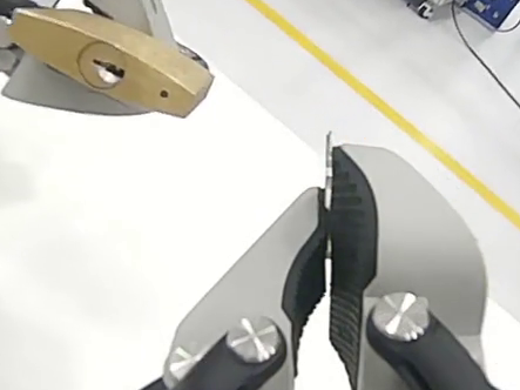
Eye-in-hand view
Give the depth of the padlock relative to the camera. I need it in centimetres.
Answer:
13.9 centimetres.
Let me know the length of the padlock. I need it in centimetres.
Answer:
5.4 centimetres.
